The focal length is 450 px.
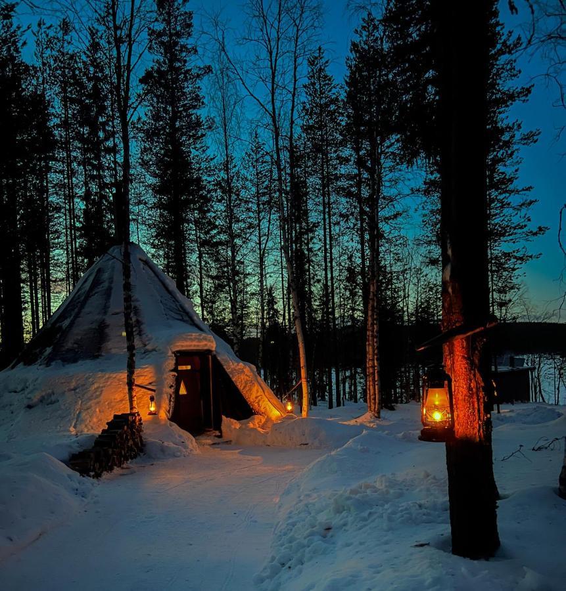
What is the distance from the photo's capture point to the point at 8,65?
13.1m

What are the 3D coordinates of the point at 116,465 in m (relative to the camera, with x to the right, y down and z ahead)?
(-3.10, 3.17, 8.36)

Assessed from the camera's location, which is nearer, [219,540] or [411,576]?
[411,576]

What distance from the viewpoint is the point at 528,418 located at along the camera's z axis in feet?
48.1

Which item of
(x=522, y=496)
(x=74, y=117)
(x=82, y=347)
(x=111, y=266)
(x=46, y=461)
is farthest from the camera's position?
(x=74, y=117)

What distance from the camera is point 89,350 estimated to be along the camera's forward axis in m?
12.6

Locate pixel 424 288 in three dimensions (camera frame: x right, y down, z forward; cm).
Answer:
(999, -49, 3166)

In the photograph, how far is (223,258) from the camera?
2364 cm

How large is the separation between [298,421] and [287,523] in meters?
6.34

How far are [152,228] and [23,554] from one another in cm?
1878

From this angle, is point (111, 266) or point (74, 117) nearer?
point (111, 266)

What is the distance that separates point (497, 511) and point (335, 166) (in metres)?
16.6

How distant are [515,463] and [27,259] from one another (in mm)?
17454

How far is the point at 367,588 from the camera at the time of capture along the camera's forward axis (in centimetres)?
288

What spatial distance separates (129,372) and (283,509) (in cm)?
593

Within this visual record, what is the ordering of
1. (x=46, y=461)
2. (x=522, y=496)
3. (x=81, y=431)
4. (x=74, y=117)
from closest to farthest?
(x=522, y=496), (x=46, y=461), (x=81, y=431), (x=74, y=117)

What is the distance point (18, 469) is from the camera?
19.6ft

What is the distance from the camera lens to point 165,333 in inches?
497

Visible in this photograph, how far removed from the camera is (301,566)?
3936mm

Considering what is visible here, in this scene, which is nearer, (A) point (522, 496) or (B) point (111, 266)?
(A) point (522, 496)

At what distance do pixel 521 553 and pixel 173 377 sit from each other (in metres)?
9.93

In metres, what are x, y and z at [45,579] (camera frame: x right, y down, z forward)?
(-2.14, 2.57, 4.06)

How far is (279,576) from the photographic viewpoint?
3.91m
